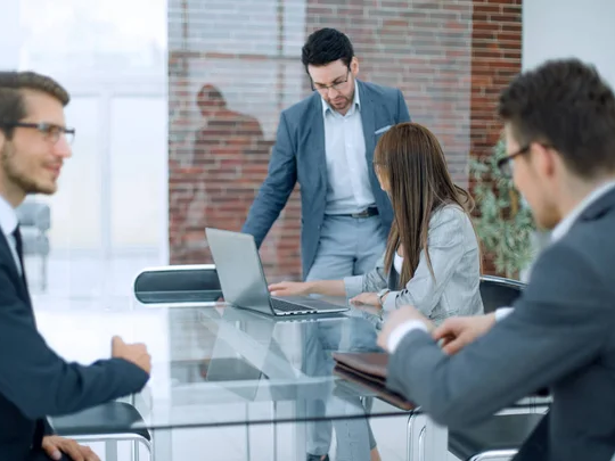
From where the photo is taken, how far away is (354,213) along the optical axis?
3462 mm

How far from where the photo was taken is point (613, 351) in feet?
3.71

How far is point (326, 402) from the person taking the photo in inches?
60.7

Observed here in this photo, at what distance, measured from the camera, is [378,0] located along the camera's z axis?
6461mm

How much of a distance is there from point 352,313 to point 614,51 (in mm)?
4861

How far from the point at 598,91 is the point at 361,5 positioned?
17.7ft

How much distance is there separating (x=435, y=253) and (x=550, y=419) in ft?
4.11

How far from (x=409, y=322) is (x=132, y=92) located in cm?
516

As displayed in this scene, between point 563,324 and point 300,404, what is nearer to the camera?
point 563,324

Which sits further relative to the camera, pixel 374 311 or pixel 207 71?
pixel 207 71

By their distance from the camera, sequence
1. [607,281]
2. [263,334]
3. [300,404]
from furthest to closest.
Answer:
[263,334]
[300,404]
[607,281]

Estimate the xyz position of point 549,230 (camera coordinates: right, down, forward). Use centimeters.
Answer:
(36, 0, 133)

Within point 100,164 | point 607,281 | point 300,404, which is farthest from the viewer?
point 100,164

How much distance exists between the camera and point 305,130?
3588 millimetres

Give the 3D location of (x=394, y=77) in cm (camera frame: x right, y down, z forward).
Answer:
(64, -112, 654)

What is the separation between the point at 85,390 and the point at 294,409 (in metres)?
0.35

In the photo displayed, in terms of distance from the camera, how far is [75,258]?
20.3 feet

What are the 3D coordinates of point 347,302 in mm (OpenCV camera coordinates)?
(126, 223, 2760)

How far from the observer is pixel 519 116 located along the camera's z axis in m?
1.27

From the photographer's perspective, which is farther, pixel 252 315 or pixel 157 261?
pixel 157 261

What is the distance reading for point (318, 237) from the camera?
137 inches

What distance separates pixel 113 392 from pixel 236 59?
5.08m

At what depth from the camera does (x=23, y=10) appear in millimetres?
5989
